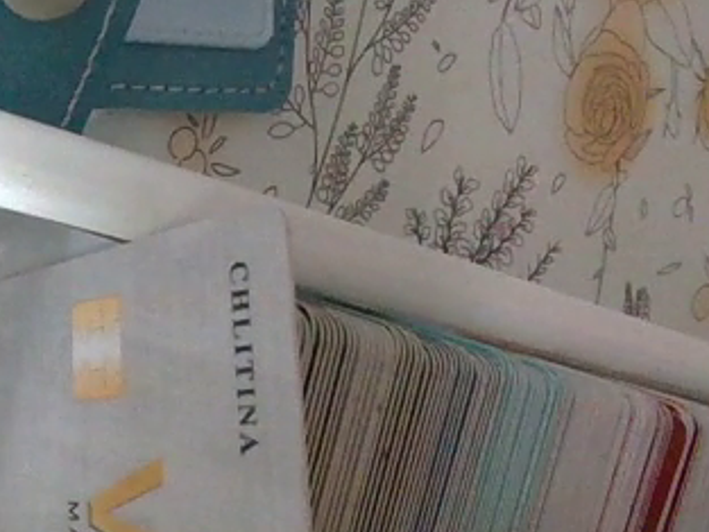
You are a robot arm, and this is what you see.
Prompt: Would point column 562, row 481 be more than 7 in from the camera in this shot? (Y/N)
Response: N

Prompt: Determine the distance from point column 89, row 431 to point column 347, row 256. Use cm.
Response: 3.7 cm

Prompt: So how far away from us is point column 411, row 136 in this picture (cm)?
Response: 16.4 cm

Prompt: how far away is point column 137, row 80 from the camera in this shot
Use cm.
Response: 12.3 cm

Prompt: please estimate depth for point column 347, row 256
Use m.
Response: 0.108 m

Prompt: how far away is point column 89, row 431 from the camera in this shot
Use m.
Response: 0.092 m

